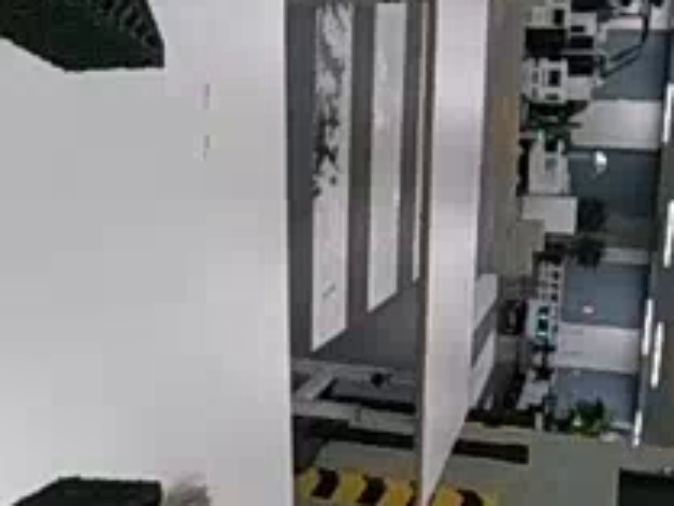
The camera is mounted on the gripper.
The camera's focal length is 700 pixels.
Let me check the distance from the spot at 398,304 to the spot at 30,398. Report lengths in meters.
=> 3.7 m
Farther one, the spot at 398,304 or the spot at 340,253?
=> the spot at 398,304
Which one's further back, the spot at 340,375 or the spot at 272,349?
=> the spot at 340,375
